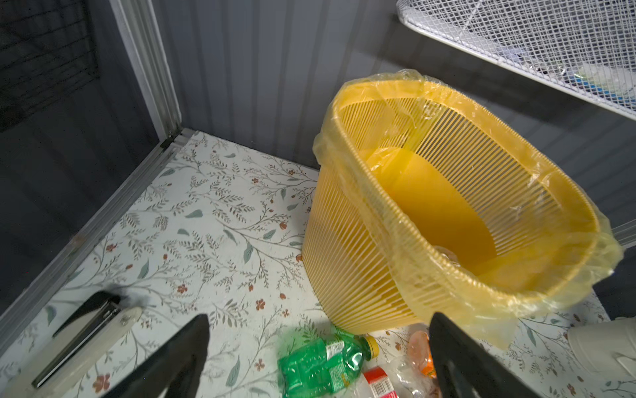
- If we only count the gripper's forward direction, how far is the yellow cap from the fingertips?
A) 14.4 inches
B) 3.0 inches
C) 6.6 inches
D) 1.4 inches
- C)
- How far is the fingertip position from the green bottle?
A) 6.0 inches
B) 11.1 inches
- B)
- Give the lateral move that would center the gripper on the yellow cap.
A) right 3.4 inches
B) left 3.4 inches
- A)
